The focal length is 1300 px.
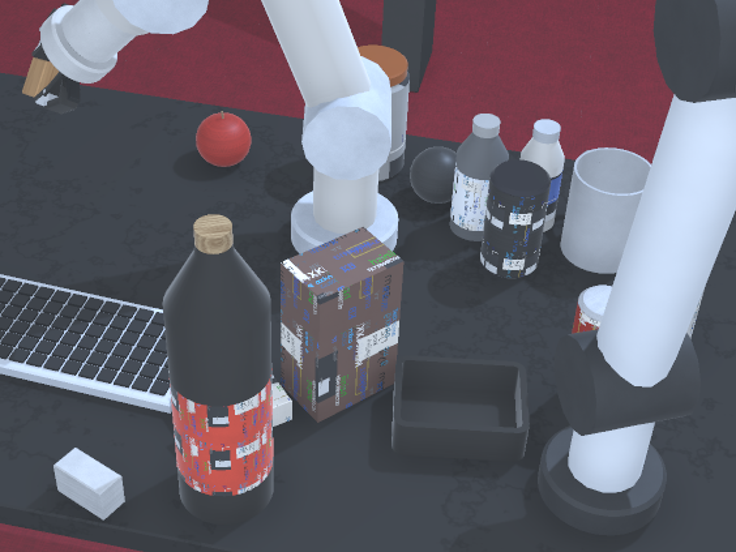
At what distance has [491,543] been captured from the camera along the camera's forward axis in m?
1.174

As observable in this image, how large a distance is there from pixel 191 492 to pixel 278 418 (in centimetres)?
13.8

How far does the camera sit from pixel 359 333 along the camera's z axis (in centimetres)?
124.0

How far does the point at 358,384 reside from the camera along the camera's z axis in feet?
4.218

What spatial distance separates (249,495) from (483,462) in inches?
9.22

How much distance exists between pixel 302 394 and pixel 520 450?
0.726 ft

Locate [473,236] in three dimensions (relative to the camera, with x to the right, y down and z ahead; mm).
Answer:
(122, -45, 1506)

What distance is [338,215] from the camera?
4.720ft

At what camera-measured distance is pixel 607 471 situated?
116.1 cm

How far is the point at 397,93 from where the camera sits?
151.4 cm

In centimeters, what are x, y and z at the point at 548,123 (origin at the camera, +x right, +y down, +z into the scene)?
(20.4, -17.2, 146.5)

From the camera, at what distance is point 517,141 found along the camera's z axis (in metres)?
2.902

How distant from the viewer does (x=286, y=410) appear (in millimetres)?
1268

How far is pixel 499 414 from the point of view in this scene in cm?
129.4

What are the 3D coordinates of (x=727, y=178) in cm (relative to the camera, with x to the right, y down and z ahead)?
(25.2, -6.9, 91.1)

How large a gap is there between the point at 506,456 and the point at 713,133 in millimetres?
463
